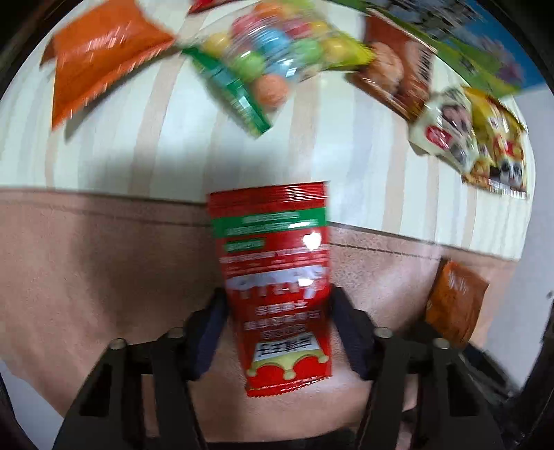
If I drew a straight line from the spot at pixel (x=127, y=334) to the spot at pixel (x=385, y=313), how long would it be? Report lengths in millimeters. 185 mm
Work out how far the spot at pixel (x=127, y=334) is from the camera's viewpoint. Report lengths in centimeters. 10.9 cm
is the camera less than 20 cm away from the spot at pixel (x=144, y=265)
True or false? true
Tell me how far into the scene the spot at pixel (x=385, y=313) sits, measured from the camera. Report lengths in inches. 5.3 in
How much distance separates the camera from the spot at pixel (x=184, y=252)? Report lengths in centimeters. 11.3 cm
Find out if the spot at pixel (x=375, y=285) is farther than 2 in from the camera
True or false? true
